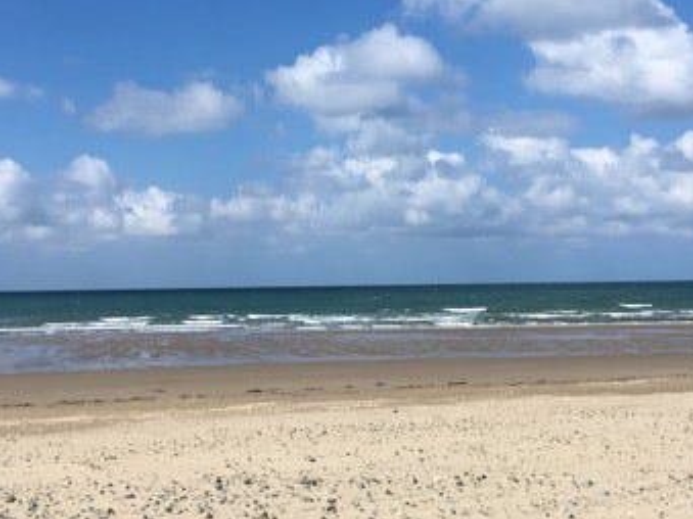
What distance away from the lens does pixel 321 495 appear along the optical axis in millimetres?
11711

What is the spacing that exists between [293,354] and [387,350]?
13.3ft

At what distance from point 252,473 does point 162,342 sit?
36702mm

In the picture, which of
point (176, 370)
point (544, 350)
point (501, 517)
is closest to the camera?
point (501, 517)

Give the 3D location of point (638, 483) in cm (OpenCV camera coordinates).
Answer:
(357, 274, 1190)

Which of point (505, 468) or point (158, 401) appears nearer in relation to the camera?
point (505, 468)

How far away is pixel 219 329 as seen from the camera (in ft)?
194

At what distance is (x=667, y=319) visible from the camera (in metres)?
61.9

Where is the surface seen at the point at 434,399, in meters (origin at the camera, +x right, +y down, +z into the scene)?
(2.17, 3.45, 24.13)

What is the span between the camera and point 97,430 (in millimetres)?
19693

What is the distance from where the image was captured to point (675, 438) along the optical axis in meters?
15.6

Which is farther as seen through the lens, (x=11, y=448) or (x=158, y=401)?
(x=158, y=401)

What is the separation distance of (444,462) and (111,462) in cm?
501

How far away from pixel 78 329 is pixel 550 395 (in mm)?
43461

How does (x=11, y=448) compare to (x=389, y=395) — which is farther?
(x=389, y=395)

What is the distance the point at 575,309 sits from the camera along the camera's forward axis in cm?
7868

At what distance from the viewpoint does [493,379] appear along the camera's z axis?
30.3 metres

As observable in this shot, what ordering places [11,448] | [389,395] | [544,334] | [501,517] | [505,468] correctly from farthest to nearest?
[544,334], [389,395], [11,448], [505,468], [501,517]

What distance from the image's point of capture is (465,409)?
69.1ft

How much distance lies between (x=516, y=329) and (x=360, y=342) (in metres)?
11.8

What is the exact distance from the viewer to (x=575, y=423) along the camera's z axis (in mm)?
17906

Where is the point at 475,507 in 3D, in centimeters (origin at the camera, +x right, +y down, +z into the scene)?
(142, 274, 1081)

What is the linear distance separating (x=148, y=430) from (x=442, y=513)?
1003 centimetres
